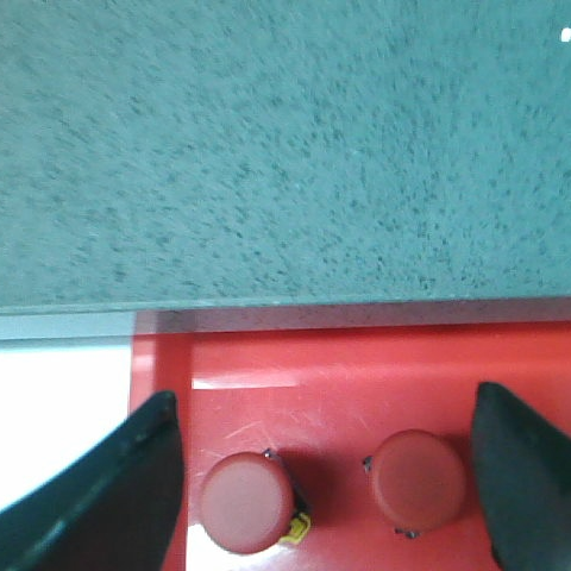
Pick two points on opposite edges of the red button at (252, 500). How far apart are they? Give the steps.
True size ≈ 3.7 cm
Opposite edges: (199, 517), (292, 489)
Size in the image = √((292 − 199)² + (517 − 489)²) = 97 px
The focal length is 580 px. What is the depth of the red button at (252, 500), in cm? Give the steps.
Depth = focal length × true size / size in the image = 580 × 3.7 / 97 = 22.1 cm
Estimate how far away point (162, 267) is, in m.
0.25
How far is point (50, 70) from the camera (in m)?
0.28
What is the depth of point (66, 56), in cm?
28.5
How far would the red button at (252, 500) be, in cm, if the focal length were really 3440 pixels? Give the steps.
Depth = focal length × true size / size in the image = 3440 × 3.7 / 97 = 131.2 cm
